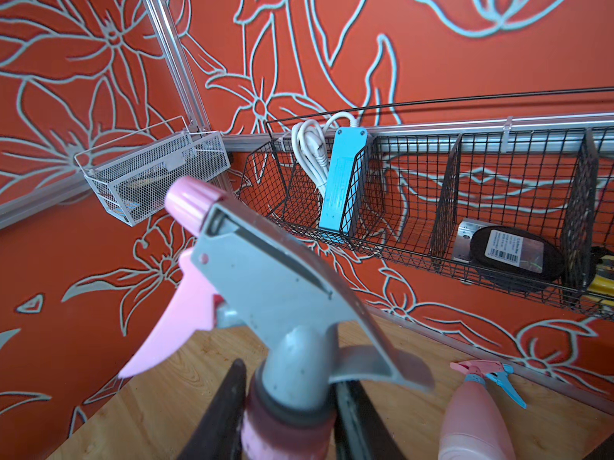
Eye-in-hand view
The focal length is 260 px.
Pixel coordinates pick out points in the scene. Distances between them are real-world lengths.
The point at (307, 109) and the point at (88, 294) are 608 mm apart.
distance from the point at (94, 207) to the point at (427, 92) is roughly 669 mm
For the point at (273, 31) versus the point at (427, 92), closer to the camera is the point at (427, 92).
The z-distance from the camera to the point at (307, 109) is 480 mm.
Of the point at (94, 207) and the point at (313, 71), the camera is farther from the point at (94, 207).
